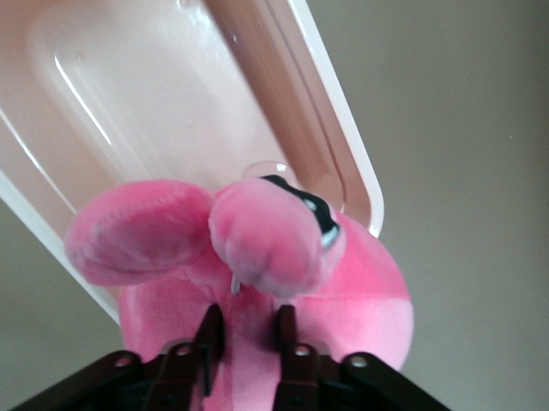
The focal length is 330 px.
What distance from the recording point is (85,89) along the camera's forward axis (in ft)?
1.079

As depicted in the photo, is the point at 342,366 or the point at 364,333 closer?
the point at 342,366

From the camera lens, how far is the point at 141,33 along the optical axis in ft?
1.061

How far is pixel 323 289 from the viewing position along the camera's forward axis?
0.507ft

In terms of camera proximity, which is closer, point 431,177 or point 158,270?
point 158,270

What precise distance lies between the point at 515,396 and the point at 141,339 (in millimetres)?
759

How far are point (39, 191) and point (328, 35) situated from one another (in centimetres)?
31.0

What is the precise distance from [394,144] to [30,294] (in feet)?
1.541

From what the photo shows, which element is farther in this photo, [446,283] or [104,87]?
[446,283]

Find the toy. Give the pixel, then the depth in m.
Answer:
[343, 282], 0.158 m

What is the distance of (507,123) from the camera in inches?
17.10

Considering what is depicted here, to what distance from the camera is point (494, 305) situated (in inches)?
21.17

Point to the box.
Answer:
(171,103)

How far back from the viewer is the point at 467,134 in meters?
0.428

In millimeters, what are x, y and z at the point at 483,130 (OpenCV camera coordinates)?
(270, -100, 431)

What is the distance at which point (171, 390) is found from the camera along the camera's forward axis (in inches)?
3.61

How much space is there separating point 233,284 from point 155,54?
0.926 ft

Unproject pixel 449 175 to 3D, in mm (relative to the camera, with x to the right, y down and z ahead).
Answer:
(231, -42, 443)

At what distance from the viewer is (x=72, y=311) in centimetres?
39.9
